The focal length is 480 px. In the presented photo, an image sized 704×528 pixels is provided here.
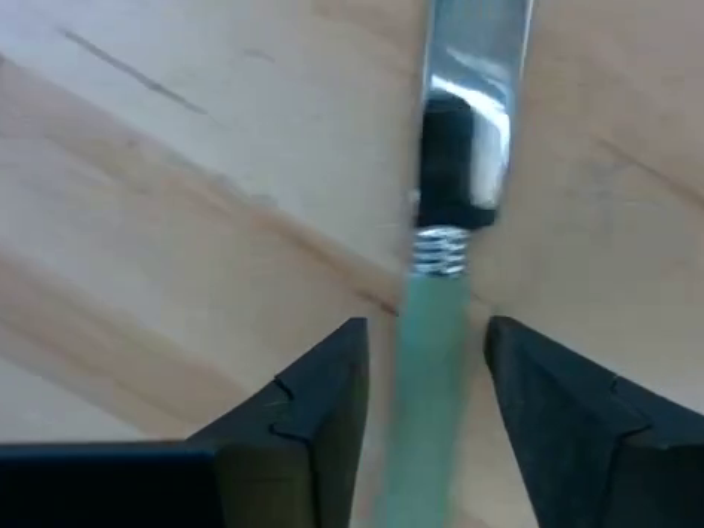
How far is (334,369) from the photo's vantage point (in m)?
0.079

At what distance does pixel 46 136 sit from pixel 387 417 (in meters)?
0.092

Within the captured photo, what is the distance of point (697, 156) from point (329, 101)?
0.223 feet

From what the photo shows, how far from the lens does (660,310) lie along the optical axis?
0.089 meters

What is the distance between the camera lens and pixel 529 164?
0.085 m

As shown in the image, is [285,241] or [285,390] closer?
[285,390]

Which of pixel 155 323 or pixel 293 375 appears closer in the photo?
pixel 293 375

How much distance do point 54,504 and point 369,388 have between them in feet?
0.213

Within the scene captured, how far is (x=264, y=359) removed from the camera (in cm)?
10.9

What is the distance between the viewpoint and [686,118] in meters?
0.080

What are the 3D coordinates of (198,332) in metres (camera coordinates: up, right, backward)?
(-0.015, -0.034, -0.111)

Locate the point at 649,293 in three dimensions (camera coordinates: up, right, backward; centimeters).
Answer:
(-0.6, 5.7, -8.8)

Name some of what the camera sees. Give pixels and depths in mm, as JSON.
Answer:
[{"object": "green-handled knife", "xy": [435, 366], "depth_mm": 95}]

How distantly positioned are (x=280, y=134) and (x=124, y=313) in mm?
54

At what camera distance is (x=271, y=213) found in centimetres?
10.0

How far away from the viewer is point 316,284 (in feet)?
0.335

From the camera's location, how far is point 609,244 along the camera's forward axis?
0.088 meters

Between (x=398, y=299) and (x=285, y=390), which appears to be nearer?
(x=285, y=390)
